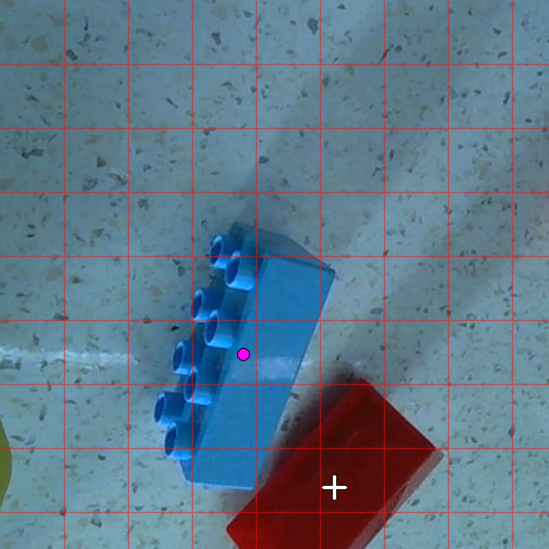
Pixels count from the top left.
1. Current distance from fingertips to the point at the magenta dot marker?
62 millimeters
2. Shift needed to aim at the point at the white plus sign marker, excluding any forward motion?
Right by 7 millimeters, then down by 84 millimeters
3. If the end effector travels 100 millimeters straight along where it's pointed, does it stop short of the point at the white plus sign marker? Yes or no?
No
